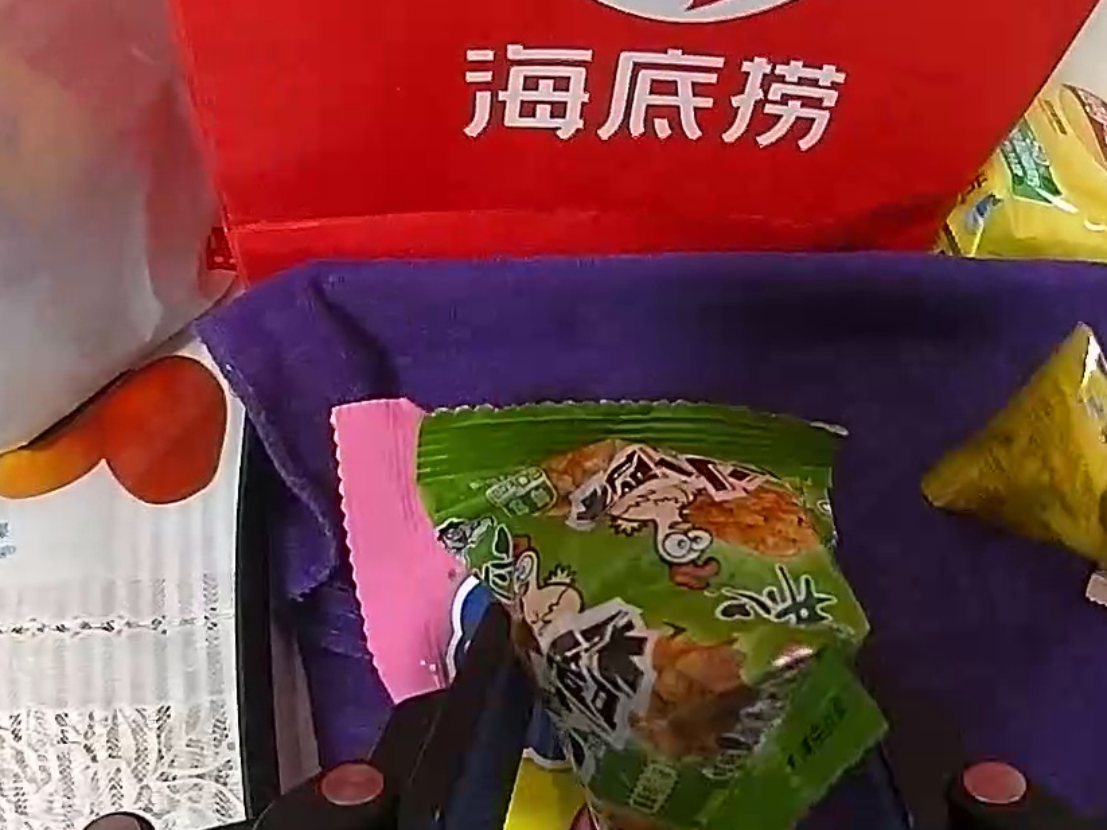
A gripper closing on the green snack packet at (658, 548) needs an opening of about 4 centimetres.
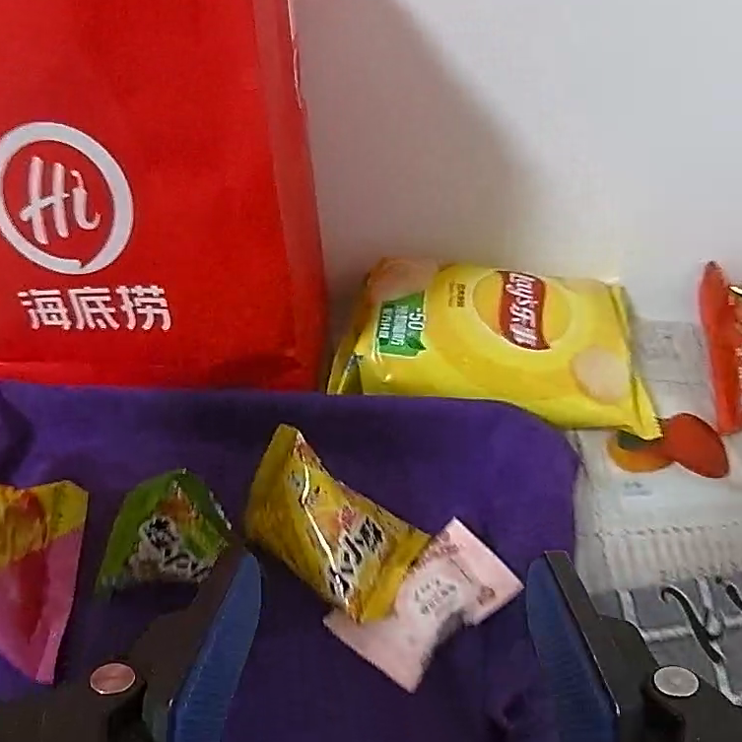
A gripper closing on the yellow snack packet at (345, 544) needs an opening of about 4 centimetres.
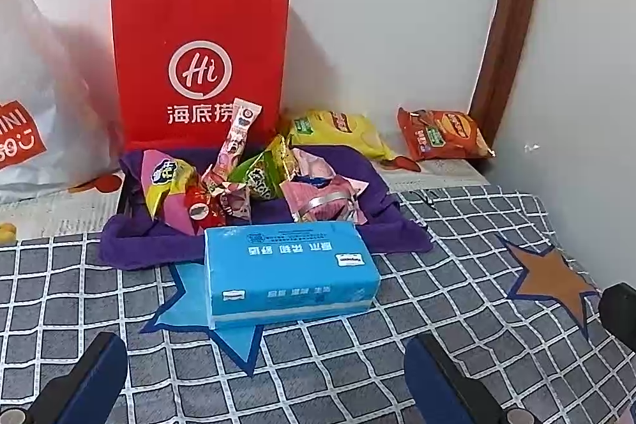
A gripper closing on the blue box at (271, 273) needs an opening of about 9 centimetres.
